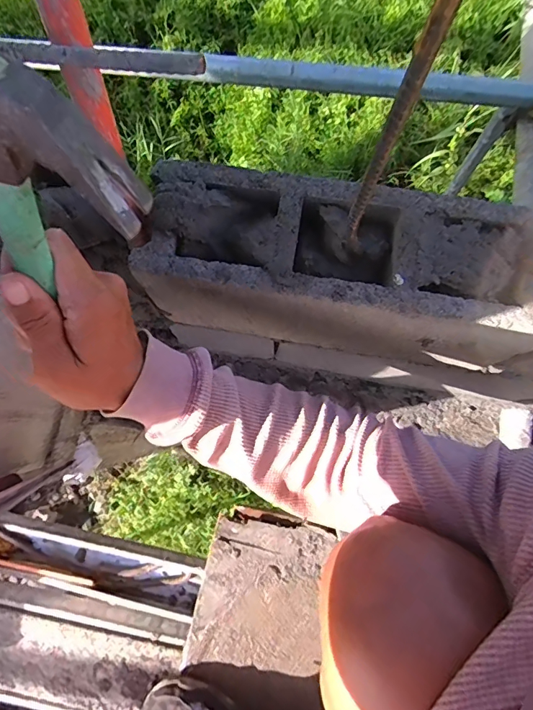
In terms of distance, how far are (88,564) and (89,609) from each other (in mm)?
64

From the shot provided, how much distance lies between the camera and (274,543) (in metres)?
0.675

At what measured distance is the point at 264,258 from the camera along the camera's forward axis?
397 millimetres

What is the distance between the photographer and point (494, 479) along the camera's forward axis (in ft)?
1.040

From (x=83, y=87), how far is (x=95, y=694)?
771 mm

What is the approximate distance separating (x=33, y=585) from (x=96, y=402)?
554 mm

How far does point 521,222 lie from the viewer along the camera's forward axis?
1.336ft

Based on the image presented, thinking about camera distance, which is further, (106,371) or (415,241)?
(415,241)

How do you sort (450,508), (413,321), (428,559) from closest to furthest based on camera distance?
1. (428,559)
2. (450,508)
3. (413,321)

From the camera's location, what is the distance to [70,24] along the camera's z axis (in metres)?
0.238

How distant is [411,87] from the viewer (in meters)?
0.214

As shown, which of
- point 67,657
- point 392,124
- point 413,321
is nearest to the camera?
point 392,124

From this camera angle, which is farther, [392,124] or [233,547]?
[233,547]

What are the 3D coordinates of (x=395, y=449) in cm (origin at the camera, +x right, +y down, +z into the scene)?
(10.9, 7.9, 37.5)

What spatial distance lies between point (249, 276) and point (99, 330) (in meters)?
0.167

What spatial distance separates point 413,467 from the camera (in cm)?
35.6

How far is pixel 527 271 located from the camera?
0.396 m

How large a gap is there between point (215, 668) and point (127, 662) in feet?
0.427

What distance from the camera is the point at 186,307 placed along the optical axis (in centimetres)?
49.6

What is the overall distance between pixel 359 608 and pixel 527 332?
27.8 cm

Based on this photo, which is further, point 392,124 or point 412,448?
point 412,448

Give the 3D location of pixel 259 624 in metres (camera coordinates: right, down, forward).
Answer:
(-0.011, 0.384, 0.652)

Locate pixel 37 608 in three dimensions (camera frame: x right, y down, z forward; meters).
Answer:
(-0.339, 0.372, 0.660)
